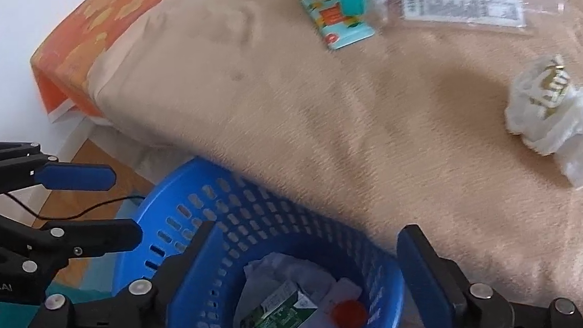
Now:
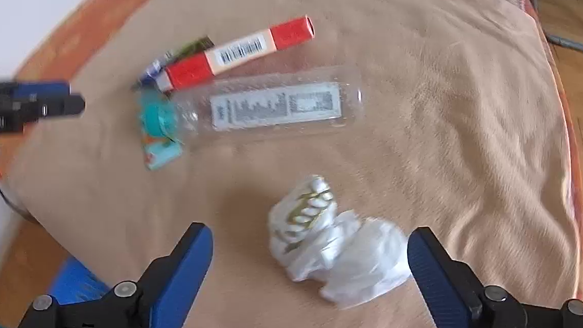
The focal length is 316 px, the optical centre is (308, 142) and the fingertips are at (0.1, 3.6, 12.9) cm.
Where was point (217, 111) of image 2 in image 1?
[408, 2]
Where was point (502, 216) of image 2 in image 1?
out of view
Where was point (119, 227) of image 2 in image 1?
[294, 108]
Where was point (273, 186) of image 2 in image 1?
[487, 72]
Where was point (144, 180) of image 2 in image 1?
[326, 58]
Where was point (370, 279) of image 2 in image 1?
out of view
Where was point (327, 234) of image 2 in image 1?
[580, 100]
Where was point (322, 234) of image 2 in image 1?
[576, 100]
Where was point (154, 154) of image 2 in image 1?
[337, 33]
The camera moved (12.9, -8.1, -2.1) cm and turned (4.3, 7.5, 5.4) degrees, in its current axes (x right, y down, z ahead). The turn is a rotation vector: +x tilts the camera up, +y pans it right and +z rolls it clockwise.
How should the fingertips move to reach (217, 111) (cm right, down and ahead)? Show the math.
Same point in image 1: (408, 2)
Lens distortion: too large to triangulate
Estimated depth ~ 28.6 cm
Right of the camera ~ -8.4 cm
Down from the camera ~ -2.9 cm
Offset = (right, down, depth) - fingertips = (-8.4, -2.9, 28.6) - (0.1, 3.6, 12.9) = (-8.5, -6.5, 15.7) cm
Between the fingers? no
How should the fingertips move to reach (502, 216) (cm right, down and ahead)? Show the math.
Same point in image 1: out of view, so can't triangulate
Estimated depth ~ 19.5 cm
Right of the camera ~ 14.3 cm
Down from the camera ~ 5.5 cm
Offset = (right, down, depth) - fingertips = (14.3, 5.5, 19.5) - (0.1, 3.6, 12.9) = (14.2, 1.9, 6.6) cm
Between the fingers? no
